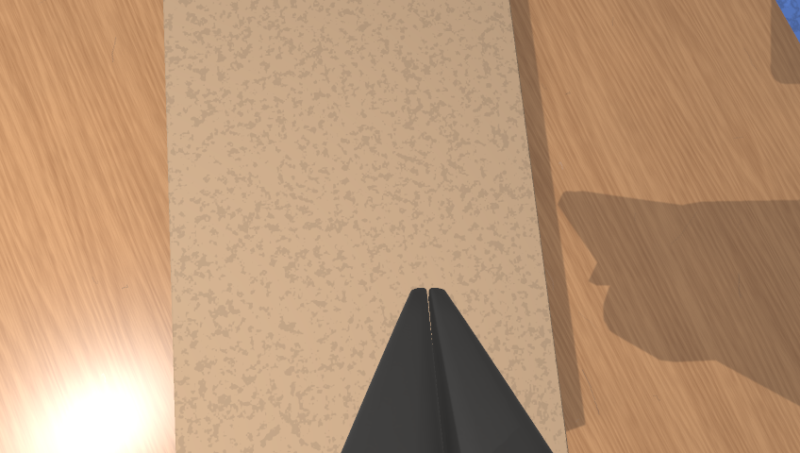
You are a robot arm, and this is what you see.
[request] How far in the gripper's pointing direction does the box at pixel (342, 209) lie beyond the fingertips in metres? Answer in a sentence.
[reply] Along the gripper's pointing direction, the box lies ahead of the fingertips by 0.084 metres.
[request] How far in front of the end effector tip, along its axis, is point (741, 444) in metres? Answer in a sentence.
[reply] Only counting the approach direction, point (741, 444) is forward of the fingertip plane by 0.035 metres.
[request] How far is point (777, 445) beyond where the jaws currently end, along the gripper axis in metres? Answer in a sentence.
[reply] Looking down the gripper's axis, the fingertips are behind point (777, 445) by 0.036 metres.
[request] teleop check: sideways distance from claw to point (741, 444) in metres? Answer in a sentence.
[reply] To be in line with point (741, 444), the fingertips should slide 0.175 metres right.
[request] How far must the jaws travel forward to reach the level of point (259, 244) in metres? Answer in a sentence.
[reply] The along-axis distance from the fingertips to point (259, 244) works out to 0.070 metres.
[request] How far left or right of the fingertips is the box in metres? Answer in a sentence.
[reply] The lateral shift required before the jaws line up with the box is 0.034 metres left.
